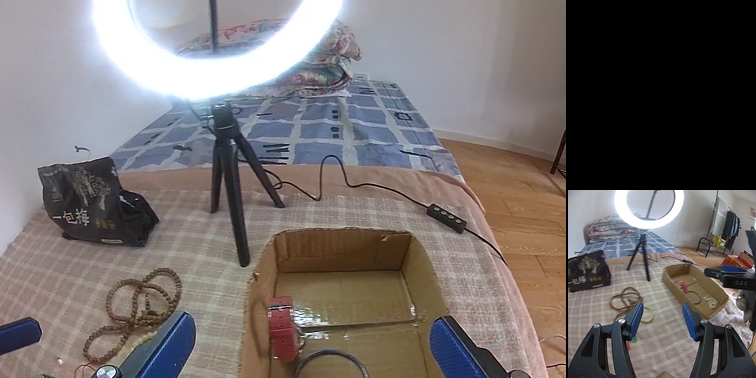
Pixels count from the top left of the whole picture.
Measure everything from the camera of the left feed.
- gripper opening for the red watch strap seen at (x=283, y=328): 0.026 m
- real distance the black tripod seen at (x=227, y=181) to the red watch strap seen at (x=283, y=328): 0.198 m
